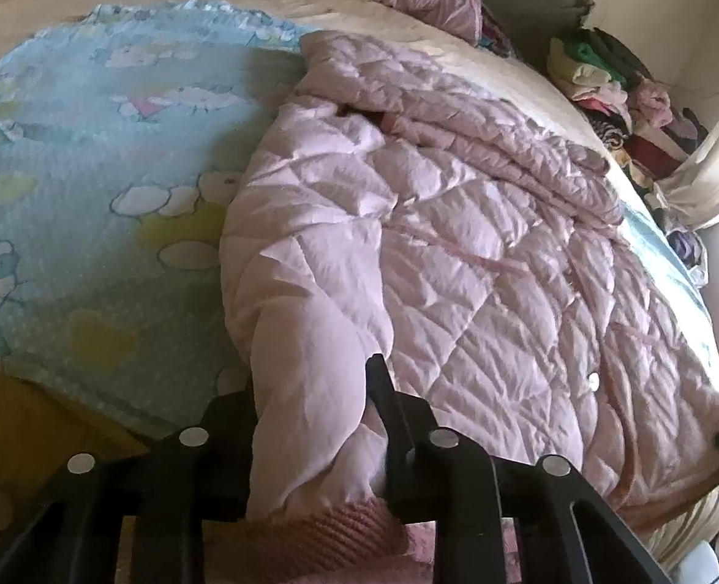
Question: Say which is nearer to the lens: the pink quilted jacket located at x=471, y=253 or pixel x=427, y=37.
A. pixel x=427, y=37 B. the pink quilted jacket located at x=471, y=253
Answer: B

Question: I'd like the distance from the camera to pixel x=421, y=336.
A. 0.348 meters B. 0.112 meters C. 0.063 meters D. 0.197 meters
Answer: D

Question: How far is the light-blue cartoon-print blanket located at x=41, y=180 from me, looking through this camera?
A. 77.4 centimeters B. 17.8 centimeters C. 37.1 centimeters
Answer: B

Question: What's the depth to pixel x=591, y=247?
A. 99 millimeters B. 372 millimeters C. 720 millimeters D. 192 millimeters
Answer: B

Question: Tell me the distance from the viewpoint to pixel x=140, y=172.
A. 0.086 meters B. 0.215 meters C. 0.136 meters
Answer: B

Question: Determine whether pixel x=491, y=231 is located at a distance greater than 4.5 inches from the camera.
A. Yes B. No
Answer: A

